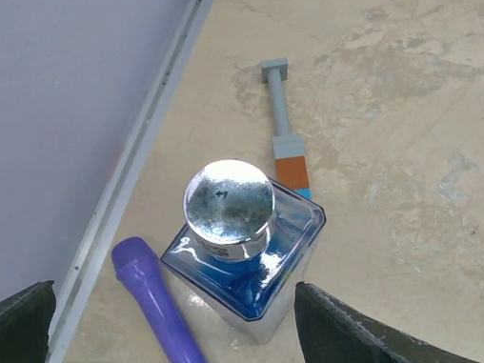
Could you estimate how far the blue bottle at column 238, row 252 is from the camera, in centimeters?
15 centimeters
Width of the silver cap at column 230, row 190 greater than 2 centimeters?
yes
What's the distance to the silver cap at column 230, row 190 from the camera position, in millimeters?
145 millimeters
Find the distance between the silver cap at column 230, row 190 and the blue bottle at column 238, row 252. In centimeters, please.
2 centimeters
